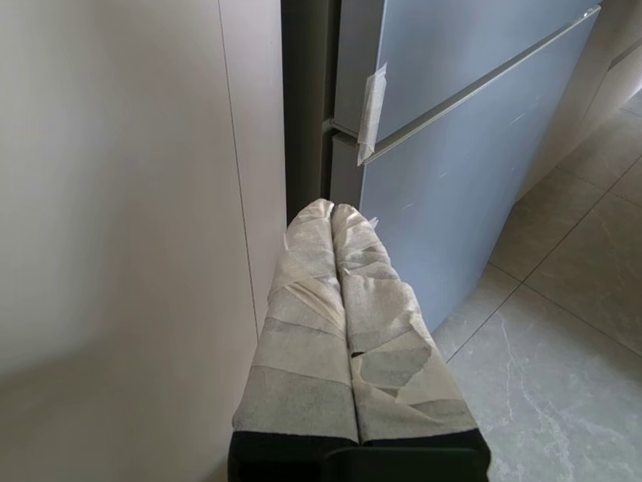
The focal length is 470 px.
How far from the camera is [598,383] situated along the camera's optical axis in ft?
3.961

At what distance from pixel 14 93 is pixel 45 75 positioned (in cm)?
2.3

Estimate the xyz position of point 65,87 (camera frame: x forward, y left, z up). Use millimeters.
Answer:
(312, 176, 106)

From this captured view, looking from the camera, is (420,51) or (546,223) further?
(546,223)

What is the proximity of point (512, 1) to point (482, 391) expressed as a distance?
908 millimetres

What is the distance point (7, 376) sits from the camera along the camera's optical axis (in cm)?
40.9

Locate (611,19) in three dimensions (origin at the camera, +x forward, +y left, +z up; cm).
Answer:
(115.4, -67.3, 51.6)

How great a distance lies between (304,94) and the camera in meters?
0.503

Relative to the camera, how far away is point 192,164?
43.7 cm

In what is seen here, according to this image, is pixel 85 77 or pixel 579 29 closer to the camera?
pixel 85 77

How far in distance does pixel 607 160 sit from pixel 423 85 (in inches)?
62.01

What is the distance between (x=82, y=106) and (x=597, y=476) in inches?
48.10

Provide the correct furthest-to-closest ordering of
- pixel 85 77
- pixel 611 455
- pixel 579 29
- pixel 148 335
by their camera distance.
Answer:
pixel 611 455 → pixel 579 29 → pixel 148 335 → pixel 85 77

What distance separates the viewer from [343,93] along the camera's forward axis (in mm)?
482

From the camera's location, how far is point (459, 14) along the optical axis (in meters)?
0.476

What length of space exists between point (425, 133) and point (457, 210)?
0.904ft

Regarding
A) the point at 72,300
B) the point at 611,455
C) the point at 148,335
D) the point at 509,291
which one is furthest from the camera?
the point at 509,291

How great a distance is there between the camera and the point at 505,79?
0.657 meters

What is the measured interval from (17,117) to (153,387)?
15.64 inches

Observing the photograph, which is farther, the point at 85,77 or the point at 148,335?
the point at 148,335

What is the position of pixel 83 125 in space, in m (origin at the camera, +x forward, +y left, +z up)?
(0.336, 0.176, 0.085)

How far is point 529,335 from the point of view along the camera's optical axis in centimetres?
128.1

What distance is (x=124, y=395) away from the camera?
1.814ft
